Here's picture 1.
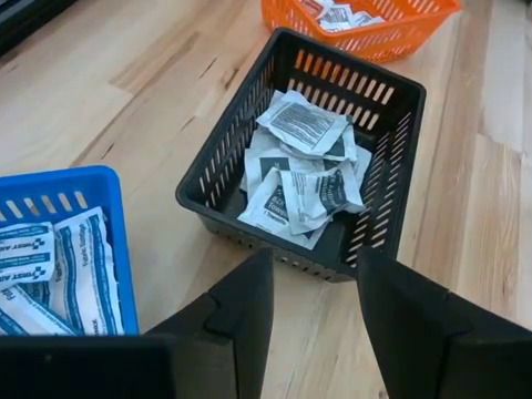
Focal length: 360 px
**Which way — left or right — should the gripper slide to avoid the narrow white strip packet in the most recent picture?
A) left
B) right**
B)

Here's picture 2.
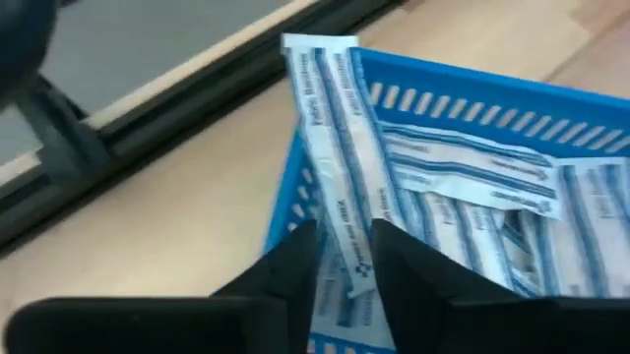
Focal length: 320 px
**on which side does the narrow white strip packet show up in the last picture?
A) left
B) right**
B)

